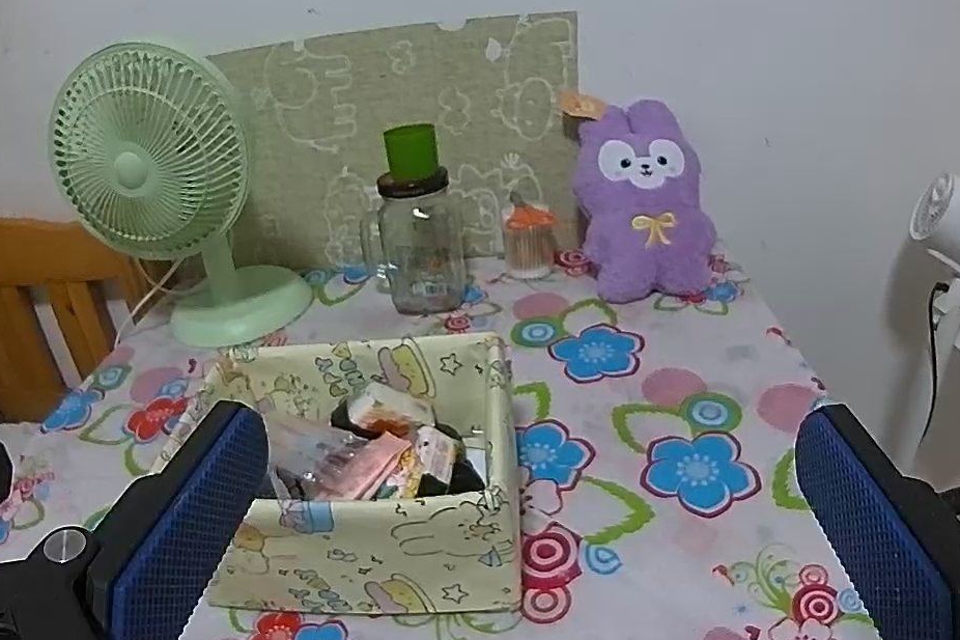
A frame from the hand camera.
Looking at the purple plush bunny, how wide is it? 122 mm.
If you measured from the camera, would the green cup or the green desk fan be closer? The green desk fan.
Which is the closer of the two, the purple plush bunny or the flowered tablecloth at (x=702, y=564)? The flowered tablecloth.
